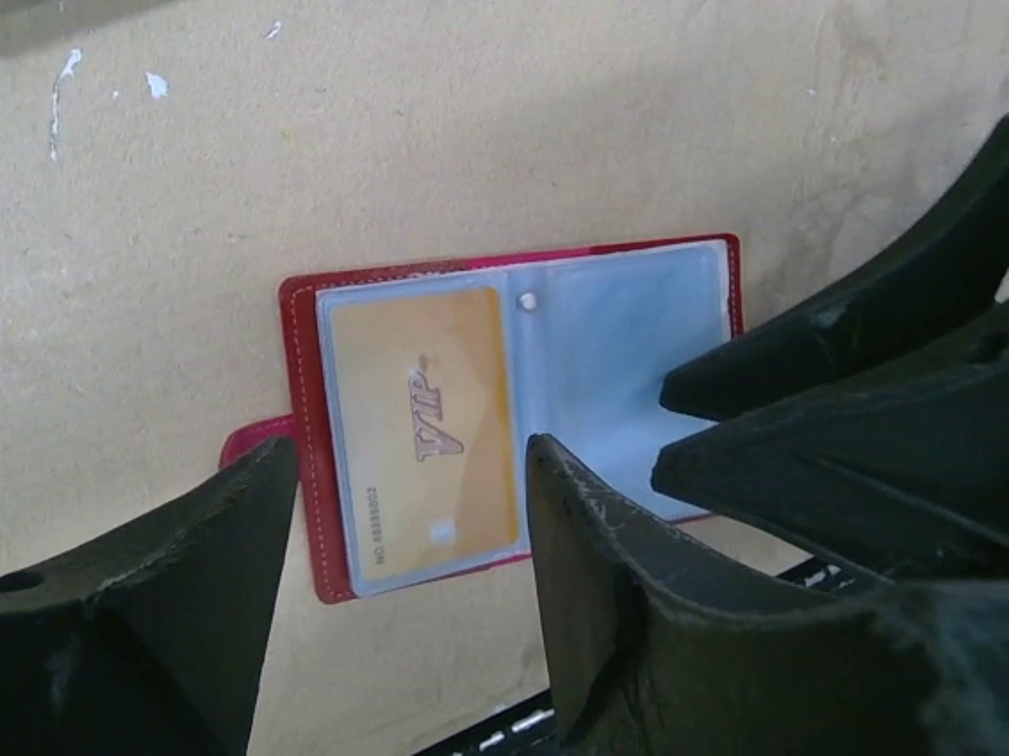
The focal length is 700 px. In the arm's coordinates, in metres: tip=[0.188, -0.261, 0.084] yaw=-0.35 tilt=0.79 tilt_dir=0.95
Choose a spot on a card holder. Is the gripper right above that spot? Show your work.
Card holder: pixel (428, 364)
Where the gripper would land: (362, 402)
Gap right in the image ≈ 0.021 m
Gap up in the image ≈ 0.011 m
Image right, in the arm's axes = (cos(yaw), sin(yaw)) = (cos(-0.35), sin(-0.35)) = (0.939, -0.343)
Image up, in the arm's axes = (-sin(yaw), cos(yaw)) = (0.343, 0.939)
Move = gap right × image right + gap up × image up = 0.021 × (0.939, -0.343) + 0.011 × (0.343, 0.939) = (0.023, 0.003) m
New position = tip + move = (0.188, -0.261) + (0.023, 0.003) = (0.211, -0.258) m
Distance to move = √(0.023² + 0.003²) = 0.023 m
Lined up (within 0.02 m)? 0.023 ≥ 0.02, so no
